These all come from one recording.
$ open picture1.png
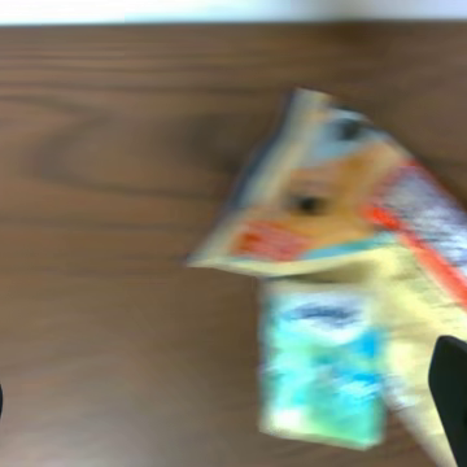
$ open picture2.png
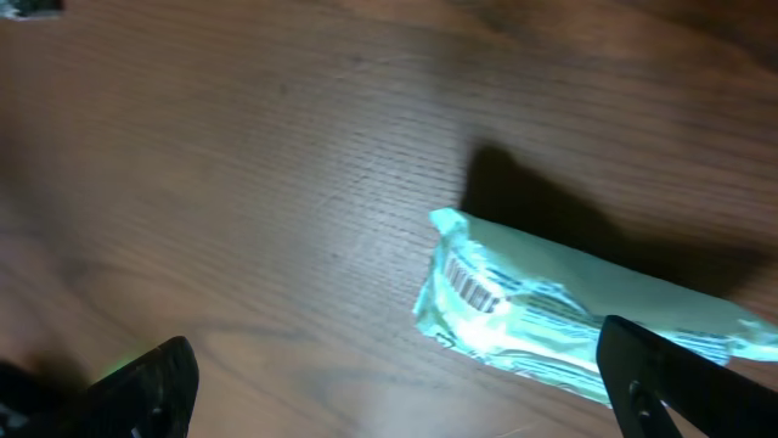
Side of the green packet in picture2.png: right.
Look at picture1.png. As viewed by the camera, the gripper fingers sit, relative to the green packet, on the left.
